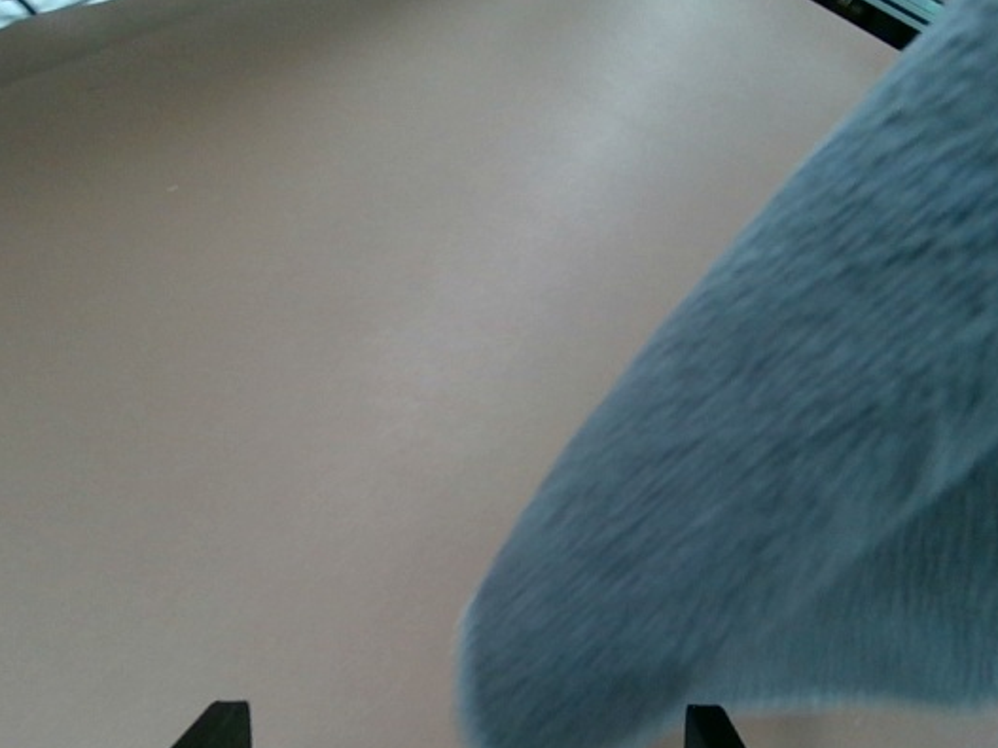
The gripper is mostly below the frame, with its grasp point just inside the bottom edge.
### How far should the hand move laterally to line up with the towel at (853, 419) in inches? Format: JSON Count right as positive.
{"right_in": 2.8}

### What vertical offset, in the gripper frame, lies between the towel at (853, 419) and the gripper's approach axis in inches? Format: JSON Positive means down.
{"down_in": -2.7}

